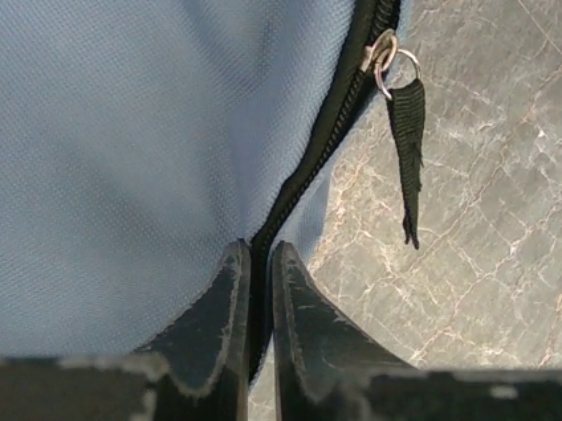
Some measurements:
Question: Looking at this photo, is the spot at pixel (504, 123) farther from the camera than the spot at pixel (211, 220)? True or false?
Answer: True.

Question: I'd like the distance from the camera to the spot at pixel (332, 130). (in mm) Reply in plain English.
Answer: As far as I can tell, the spot at pixel (332, 130) is 135 millimeters from the camera.

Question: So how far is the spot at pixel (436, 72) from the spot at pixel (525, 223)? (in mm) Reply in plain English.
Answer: Measured in 3D, the distance from the spot at pixel (436, 72) to the spot at pixel (525, 223) is 84 millimeters.

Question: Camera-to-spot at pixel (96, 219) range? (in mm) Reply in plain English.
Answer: The range from the camera to the spot at pixel (96, 219) is 160 millimeters.

